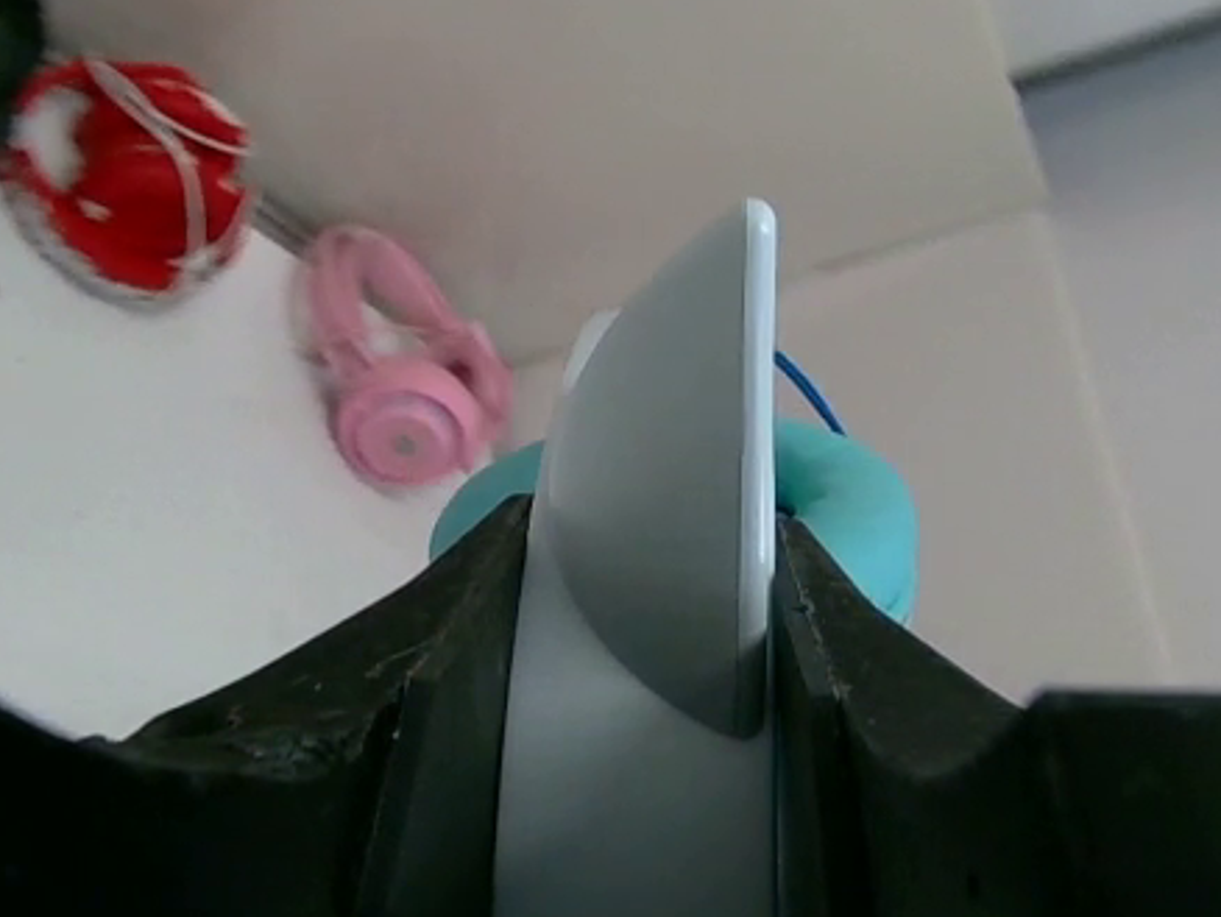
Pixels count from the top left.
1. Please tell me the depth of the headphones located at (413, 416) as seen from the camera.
80.8 centimeters
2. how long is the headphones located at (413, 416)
20.4 centimeters
